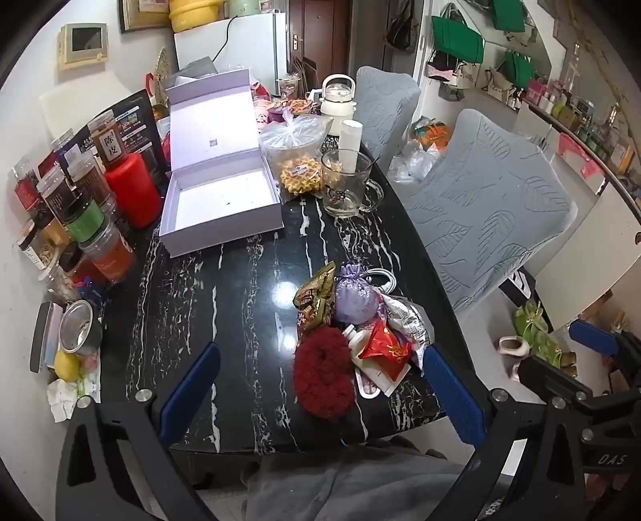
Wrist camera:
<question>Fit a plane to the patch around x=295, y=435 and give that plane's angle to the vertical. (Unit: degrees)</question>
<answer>90 deg.</answer>
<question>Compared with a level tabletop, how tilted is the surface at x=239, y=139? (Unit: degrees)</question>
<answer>35 deg.</answer>
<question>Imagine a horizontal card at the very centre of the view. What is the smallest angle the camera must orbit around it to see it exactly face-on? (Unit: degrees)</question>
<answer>37 deg.</answer>
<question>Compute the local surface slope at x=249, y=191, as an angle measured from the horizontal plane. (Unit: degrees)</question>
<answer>1 deg.</answer>
